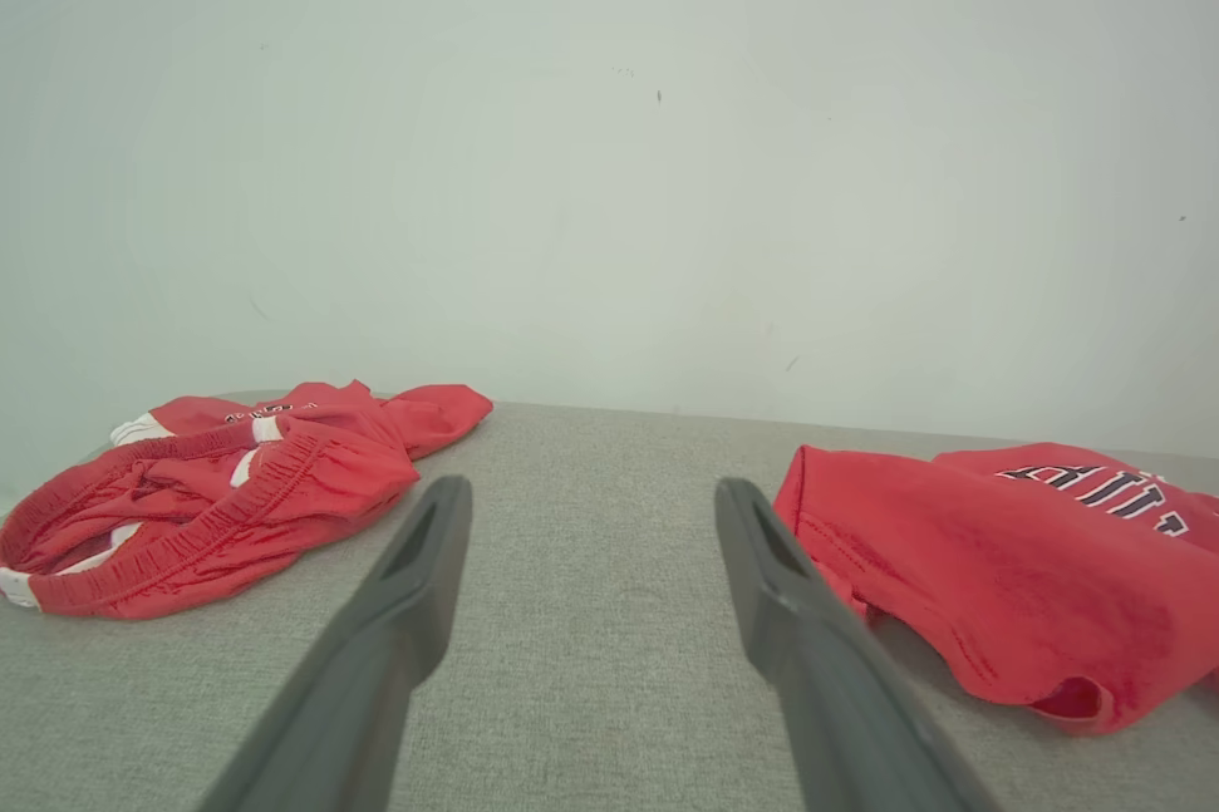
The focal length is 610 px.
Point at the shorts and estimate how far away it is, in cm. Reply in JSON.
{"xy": [219, 490], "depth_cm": 30.9}
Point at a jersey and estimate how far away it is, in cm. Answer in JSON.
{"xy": [1022, 565], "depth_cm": 27.2}
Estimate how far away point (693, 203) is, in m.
0.611
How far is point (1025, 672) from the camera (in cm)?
24.7
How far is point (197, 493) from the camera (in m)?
0.313
